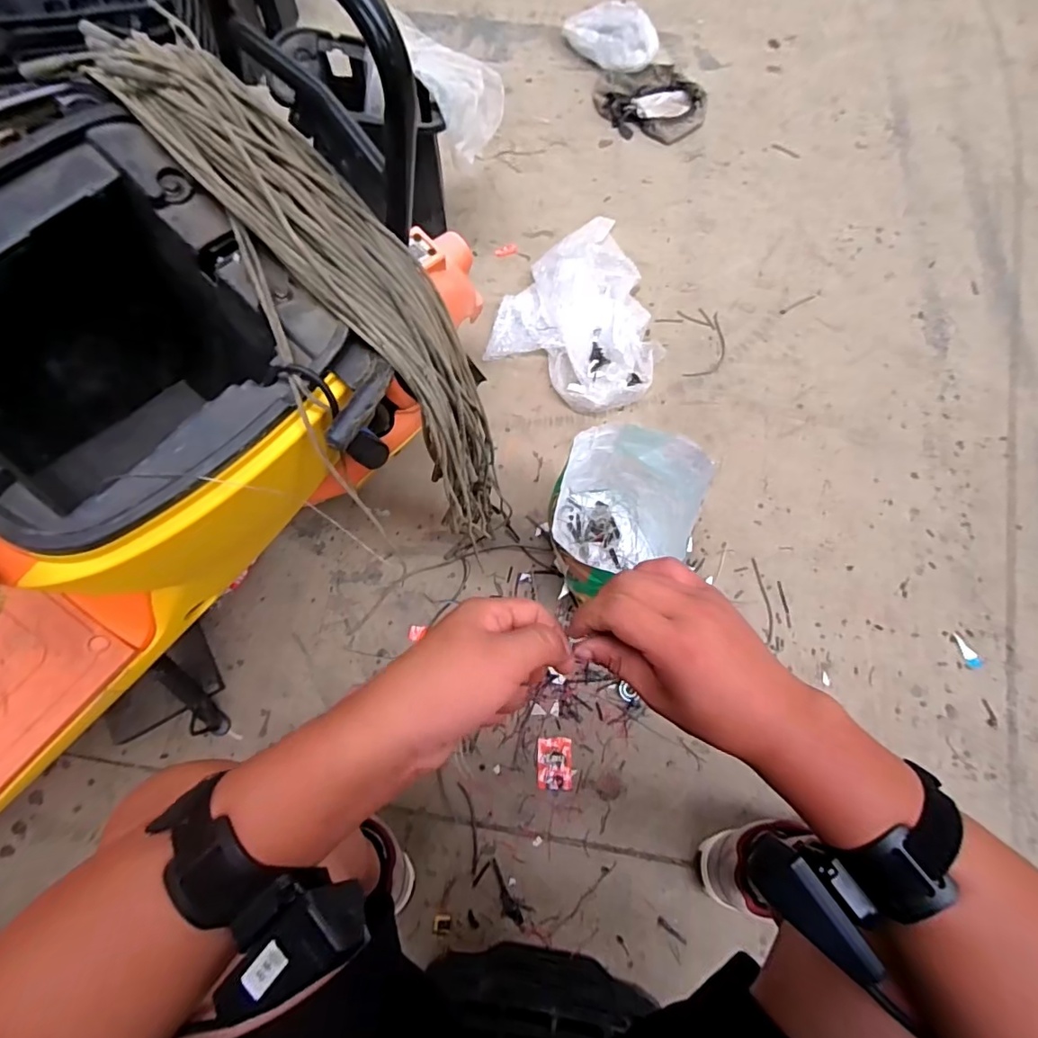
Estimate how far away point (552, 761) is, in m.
0.79
